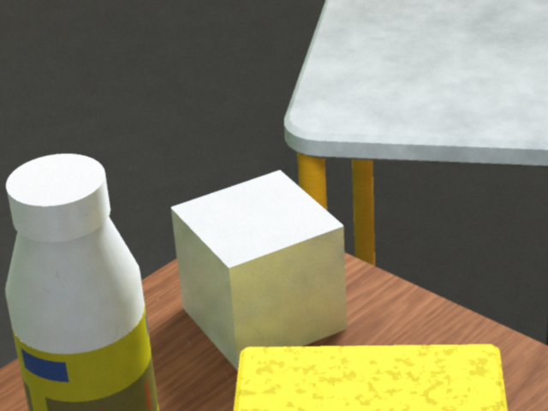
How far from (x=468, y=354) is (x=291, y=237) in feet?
0.267

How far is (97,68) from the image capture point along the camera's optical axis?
8.384 ft

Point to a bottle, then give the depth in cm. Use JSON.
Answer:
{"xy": [75, 293], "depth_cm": 42.1}

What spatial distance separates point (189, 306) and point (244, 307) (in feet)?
0.158

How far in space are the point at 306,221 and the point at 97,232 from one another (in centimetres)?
12.7

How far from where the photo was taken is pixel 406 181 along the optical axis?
2160mm

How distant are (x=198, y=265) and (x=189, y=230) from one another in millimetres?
14

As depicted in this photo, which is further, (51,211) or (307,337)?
(307,337)

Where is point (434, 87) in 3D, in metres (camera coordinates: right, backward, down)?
(0.169, -1.445, -0.124)

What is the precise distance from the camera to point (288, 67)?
251.6 centimetres

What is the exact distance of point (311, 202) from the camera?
21.31 inches

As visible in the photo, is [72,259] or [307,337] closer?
[72,259]

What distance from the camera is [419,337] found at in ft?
1.788

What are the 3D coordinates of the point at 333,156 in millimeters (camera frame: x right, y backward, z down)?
(60, -1385, -50)

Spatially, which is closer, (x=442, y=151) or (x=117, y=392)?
(x=117, y=392)

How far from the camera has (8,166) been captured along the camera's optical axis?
89.45 inches

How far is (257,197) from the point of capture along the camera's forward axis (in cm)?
54.7

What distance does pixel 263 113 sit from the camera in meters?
2.374
